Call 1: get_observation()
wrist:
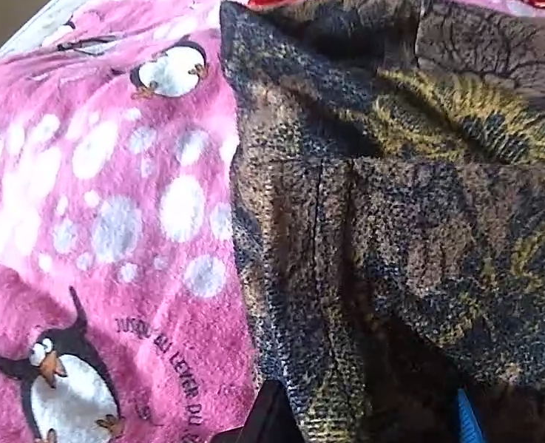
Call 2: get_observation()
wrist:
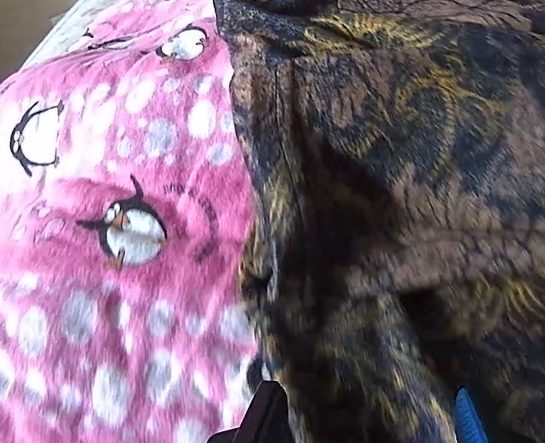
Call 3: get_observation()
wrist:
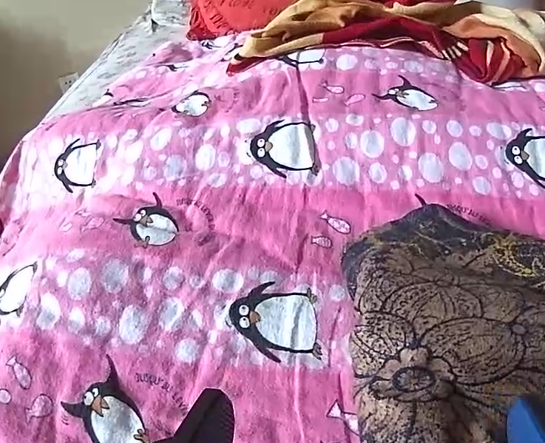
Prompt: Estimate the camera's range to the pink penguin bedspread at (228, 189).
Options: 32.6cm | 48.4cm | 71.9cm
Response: 32.6cm

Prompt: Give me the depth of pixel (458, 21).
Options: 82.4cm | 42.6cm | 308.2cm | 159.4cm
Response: 42.6cm

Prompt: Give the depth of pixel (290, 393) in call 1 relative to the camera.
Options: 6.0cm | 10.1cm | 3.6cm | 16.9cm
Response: 10.1cm

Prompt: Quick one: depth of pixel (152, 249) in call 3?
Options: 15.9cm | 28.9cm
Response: 28.9cm

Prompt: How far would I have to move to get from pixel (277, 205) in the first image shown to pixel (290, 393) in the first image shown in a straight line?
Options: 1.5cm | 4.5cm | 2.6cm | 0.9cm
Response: 4.5cm

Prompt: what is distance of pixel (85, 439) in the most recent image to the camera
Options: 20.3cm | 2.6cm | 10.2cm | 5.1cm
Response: 20.3cm

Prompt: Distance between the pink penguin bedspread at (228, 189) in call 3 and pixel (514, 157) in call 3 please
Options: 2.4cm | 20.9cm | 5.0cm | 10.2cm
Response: 20.9cm

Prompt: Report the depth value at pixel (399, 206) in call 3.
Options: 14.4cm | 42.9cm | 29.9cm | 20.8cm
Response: 29.9cm

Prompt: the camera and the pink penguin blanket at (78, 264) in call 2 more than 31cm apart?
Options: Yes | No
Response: No

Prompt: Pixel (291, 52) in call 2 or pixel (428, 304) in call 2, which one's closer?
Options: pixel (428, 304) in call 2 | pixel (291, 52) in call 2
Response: pixel (428, 304) in call 2

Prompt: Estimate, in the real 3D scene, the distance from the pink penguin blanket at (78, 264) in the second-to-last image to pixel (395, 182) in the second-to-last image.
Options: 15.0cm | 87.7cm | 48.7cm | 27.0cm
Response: 15.0cm

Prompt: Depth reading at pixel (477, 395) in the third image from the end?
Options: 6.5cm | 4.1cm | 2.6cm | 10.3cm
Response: 10.3cm

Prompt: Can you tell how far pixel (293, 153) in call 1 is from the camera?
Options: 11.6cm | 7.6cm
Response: 11.6cm

